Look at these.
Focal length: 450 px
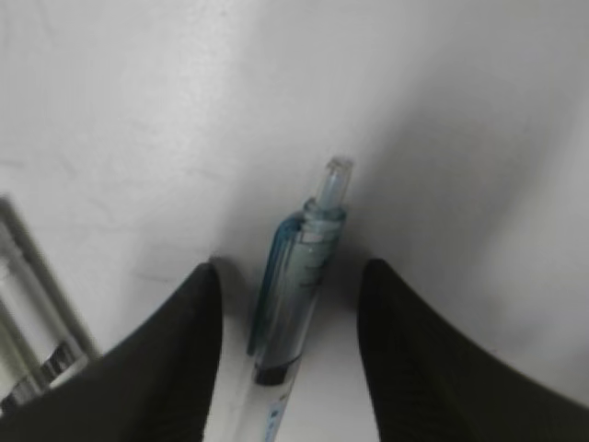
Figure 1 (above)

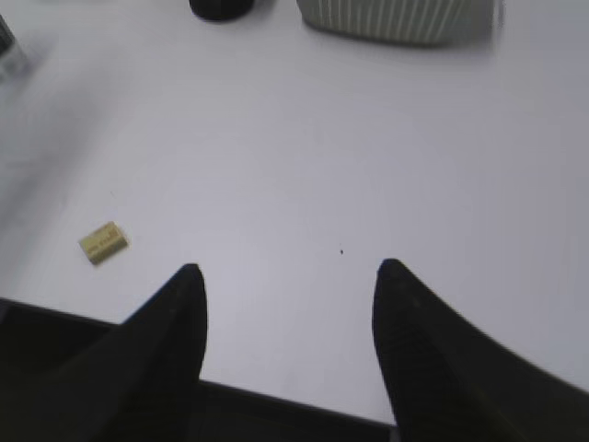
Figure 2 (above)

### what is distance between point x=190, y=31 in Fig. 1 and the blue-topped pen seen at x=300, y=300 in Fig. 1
2.7 in.

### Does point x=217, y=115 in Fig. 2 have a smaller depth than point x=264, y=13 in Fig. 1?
No.

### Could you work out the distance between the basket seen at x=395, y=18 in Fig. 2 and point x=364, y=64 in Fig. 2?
2.0 in.

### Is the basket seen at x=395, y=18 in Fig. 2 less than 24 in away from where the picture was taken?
Yes.

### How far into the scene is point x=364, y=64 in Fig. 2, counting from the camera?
18.1 in.

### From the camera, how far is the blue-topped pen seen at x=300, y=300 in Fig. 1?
4.5 in.

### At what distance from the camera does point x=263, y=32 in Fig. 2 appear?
19.2 in.

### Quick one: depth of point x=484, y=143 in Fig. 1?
3.9 in.

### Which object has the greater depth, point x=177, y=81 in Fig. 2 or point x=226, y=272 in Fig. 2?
Point x=177, y=81 in Fig. 2.

